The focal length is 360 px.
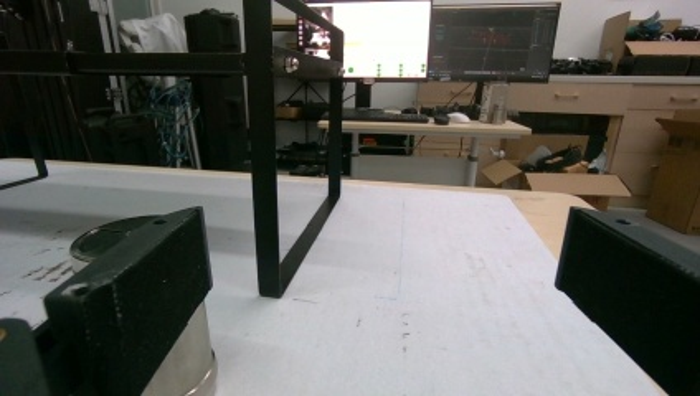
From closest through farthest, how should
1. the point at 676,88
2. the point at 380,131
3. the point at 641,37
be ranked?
the point at 380,131, the point at 676,88, the point at 641,37

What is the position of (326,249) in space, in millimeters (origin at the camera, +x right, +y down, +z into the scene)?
(-19, 43, 296)

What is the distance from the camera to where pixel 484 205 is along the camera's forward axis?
410mm

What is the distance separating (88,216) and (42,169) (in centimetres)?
21.1

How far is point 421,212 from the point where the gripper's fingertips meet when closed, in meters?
0.280

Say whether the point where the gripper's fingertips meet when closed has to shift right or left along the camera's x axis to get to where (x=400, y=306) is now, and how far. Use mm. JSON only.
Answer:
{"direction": "right", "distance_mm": 23}

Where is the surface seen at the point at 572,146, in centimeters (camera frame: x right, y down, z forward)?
(142.3, -33.2, 226.8)

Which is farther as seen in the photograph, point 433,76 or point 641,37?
point 641,37

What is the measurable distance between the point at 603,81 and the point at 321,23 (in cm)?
242.8

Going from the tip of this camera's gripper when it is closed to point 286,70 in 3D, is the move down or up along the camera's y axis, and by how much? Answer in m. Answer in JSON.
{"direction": "up", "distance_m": 0.083}

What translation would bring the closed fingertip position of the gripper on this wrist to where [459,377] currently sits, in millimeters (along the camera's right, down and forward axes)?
(44, 78, 59)

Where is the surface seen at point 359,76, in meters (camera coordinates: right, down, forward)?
(0.046, -0.554, 1.634)

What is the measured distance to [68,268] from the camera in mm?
259

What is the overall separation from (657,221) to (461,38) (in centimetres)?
166.6

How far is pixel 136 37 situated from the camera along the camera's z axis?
2304 millimetres

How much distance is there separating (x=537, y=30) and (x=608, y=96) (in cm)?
100.6

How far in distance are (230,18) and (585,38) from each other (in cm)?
234.9

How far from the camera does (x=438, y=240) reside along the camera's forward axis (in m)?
0.318

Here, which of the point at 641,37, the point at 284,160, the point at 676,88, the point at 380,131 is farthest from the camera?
the point at 284,160

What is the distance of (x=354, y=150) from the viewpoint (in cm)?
176.3

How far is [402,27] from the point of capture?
1.538m

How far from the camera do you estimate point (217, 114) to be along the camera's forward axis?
237.3 cm

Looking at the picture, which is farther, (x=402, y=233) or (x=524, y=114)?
(x=524, y=114)

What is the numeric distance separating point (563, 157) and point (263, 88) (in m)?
2.290

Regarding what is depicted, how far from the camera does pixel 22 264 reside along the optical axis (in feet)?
0.863

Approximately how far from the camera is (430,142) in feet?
7.480
